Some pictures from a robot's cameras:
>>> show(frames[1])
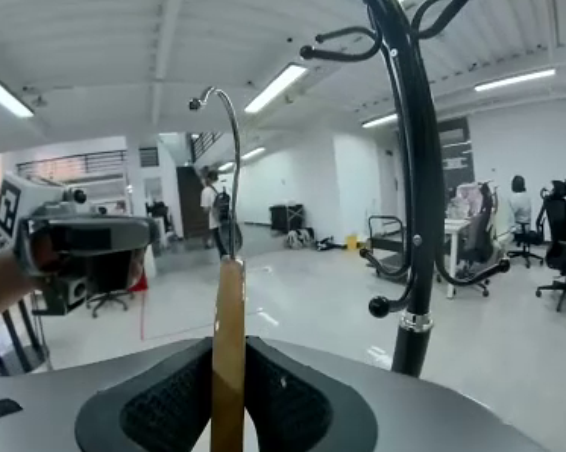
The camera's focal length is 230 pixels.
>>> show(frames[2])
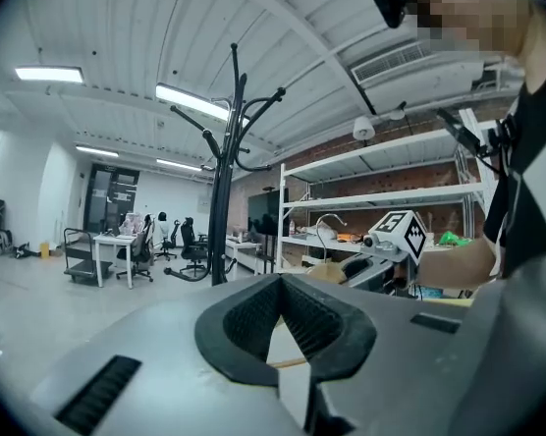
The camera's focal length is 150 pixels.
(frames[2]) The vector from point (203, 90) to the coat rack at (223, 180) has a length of 2.13 m.
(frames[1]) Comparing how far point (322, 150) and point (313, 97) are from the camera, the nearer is point (313, 97).
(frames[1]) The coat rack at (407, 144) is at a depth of 0.29 m.
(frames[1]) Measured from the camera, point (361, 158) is 4.77 m away.
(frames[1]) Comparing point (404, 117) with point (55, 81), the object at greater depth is point (55, 81).
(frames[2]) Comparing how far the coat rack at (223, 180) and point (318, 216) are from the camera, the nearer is the coat rack at (223, 180).
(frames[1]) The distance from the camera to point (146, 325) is 1.99 m.
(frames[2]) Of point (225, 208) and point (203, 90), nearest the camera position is point (225, 208).
